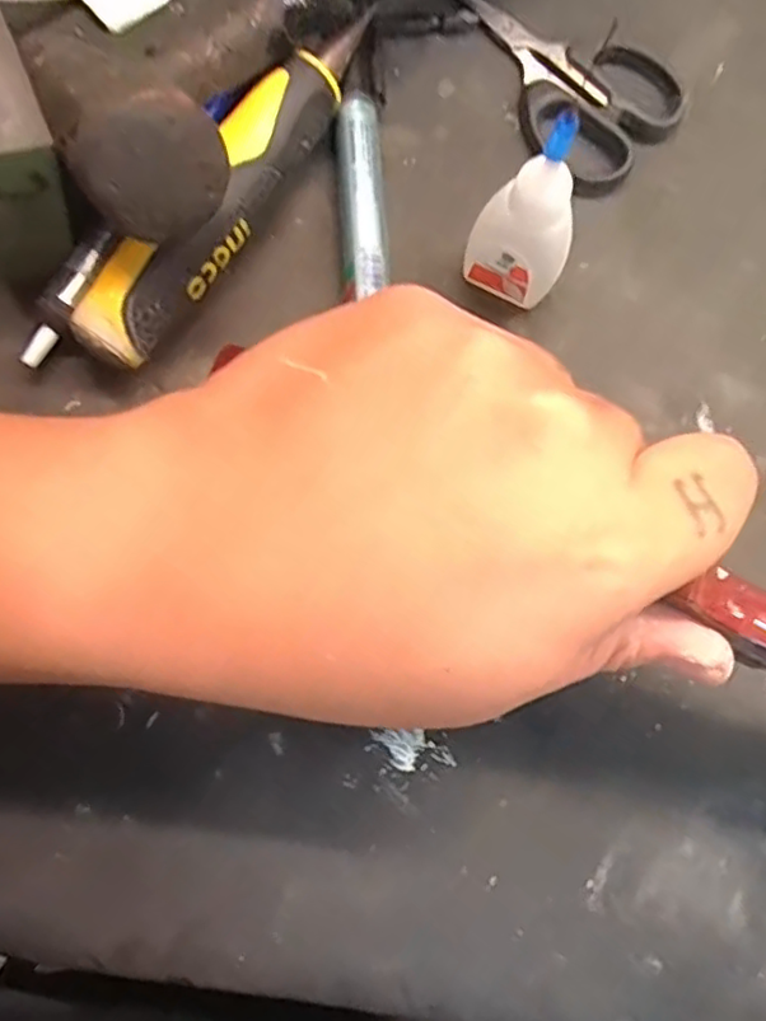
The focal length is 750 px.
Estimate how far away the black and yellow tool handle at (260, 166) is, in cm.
26.4
